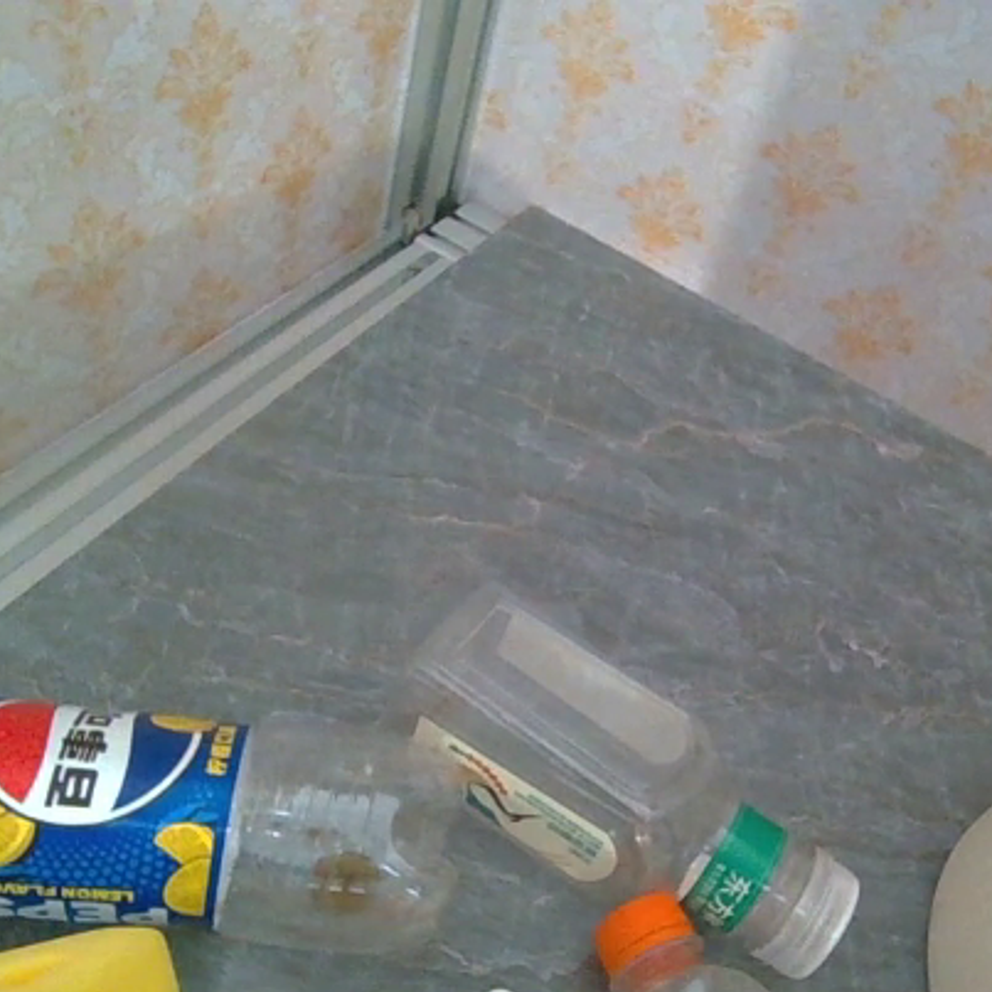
**Question:** Suppose the Pepsi bottle at pixel column 291, row 830 is to be moved into the orange cap at pixel column 653, row 921's column of the photo. Is the needed shift toward the right?
**Answer:** yes

**Question:** Which would survive longer if the image were gradually cropped from the left: the Pepsi bottle at pixel column 291, row 830 or the orange cap at pixel column 653, row 921?
**Answer:** the orange cap

